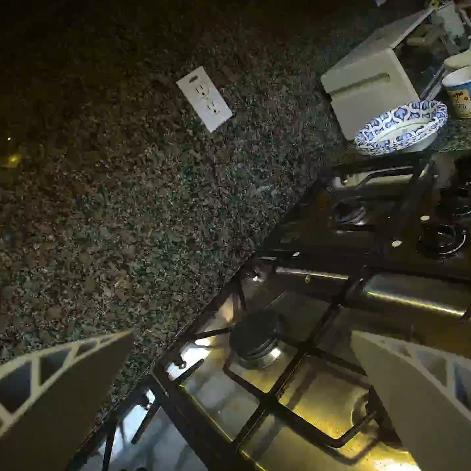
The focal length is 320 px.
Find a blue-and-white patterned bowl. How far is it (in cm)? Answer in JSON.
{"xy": [406, 118], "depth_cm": 65.1}
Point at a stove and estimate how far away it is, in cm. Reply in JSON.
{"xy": [468, 254], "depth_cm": 35.6}
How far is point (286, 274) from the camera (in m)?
0.52
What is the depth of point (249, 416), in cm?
36.2
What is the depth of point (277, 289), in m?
0.51
